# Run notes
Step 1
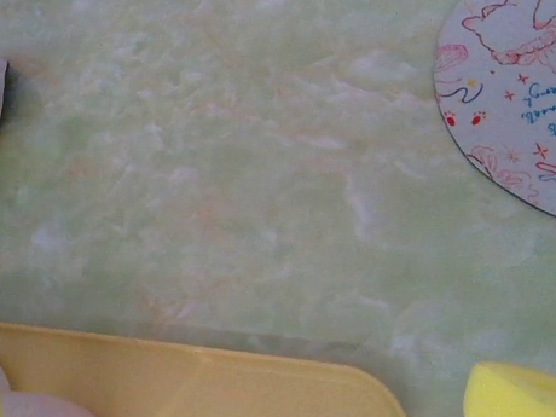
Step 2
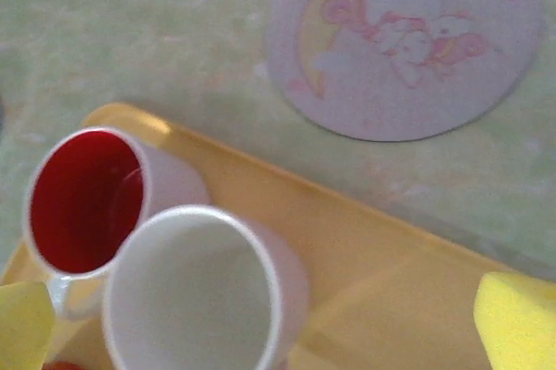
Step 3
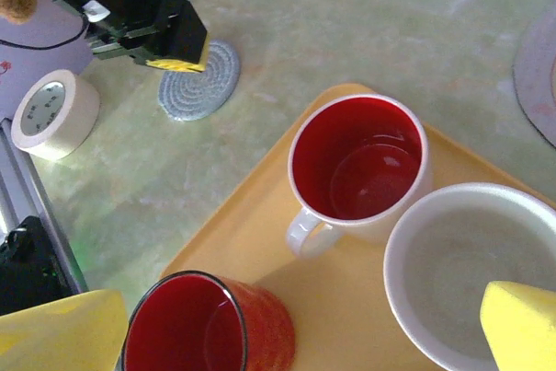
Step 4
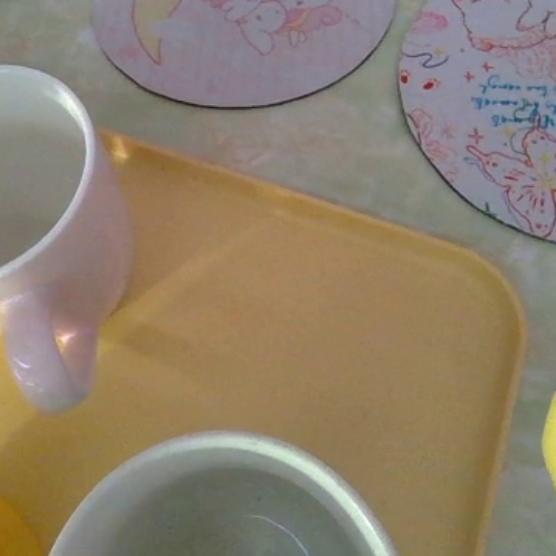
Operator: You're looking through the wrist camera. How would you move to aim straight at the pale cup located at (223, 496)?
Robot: 0 cm left, 7 cm down.
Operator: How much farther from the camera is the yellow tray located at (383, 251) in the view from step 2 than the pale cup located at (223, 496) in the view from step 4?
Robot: 9 cm.
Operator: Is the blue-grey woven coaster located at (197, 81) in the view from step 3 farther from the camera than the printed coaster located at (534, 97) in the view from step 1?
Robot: Yes.
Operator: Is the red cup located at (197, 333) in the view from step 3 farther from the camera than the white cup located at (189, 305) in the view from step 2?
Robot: Yes.
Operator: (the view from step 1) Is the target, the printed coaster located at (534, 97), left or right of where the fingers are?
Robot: Right.
